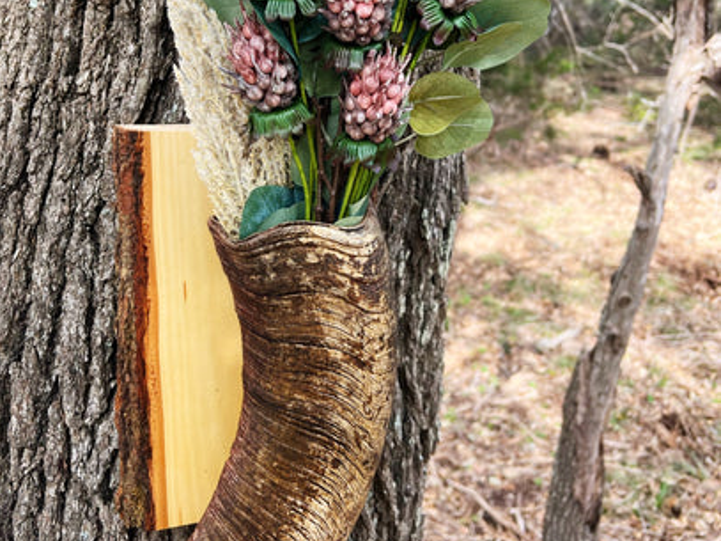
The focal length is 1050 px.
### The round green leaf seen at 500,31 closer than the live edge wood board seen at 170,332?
Yes

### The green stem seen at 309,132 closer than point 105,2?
Yes

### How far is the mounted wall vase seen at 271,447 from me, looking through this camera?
68.5 centimetres, roughly.

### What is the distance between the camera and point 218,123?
70.0 centimetres, roughly.

